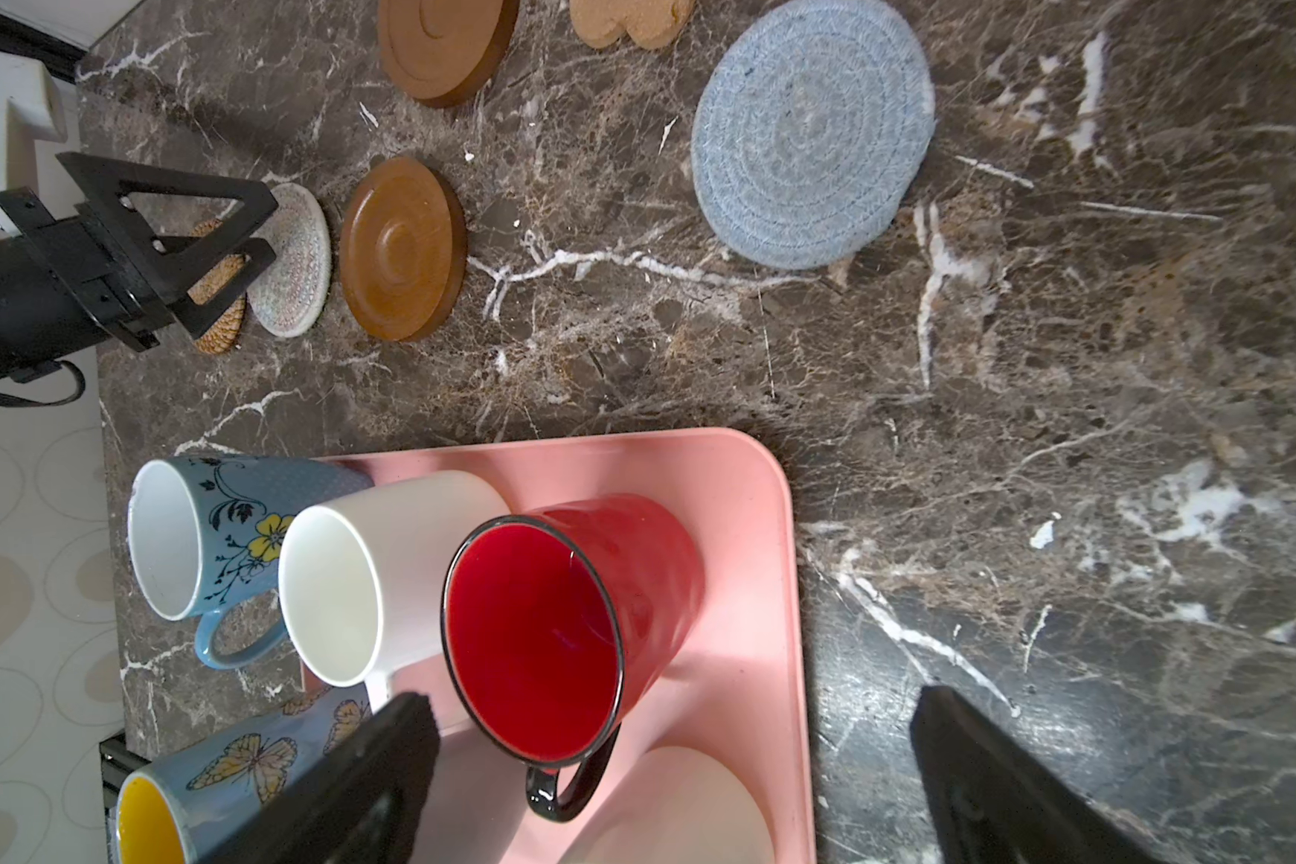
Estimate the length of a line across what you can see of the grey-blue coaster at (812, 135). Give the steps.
Real span ≈ 10.2 cm
Edge pixels: (712, 78), (912, 178)
Span in the image = sqrt((912 - 712)^2 + (178 - 78)^2) = 224 px
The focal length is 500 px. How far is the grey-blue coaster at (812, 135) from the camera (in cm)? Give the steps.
Depth = focal length * real span / span in the image = 500 * 10.2 / 224 = 22.8 cm
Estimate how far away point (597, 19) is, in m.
0.259
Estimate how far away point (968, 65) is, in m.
0.197
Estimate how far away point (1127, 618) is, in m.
0.183
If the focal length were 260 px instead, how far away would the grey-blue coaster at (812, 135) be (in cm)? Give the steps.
Depth = focal length * real span / span in the image = 260 * 10.2 / 224 = 11.8 cm
